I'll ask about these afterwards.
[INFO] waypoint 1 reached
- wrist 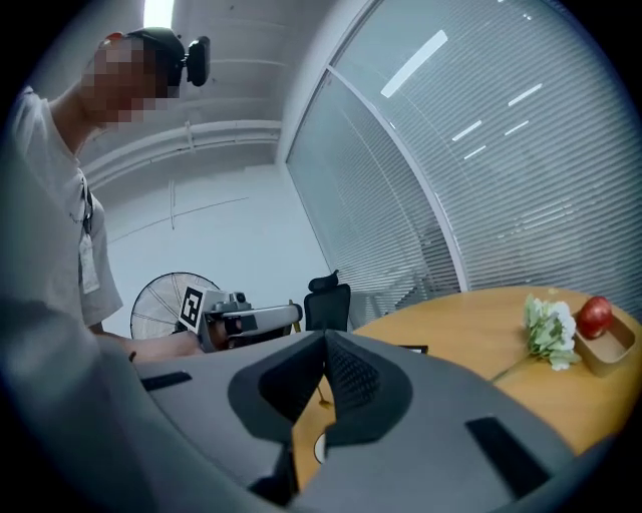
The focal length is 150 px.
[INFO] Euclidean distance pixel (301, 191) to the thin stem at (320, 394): 5.3ft
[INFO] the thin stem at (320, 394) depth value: 1.1ft
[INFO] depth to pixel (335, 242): 4.3ft
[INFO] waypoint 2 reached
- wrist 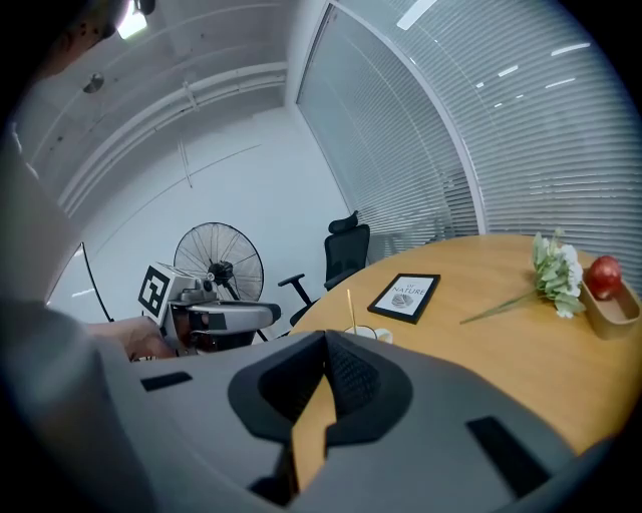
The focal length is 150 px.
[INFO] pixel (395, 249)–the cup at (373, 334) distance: 3.4ft
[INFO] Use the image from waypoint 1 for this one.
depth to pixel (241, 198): 4.9ft
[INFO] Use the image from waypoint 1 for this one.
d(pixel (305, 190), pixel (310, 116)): 2.3ft
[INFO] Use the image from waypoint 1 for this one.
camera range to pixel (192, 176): 4.4ft
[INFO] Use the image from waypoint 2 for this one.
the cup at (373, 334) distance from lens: 0.8ft
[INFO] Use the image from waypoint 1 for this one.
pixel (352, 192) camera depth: 3.2ft
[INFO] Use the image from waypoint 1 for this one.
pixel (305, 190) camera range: 4.7ft
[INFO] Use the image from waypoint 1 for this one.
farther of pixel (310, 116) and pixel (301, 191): Pixel (301, 191)
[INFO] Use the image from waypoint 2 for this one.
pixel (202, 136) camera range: 3.8ft
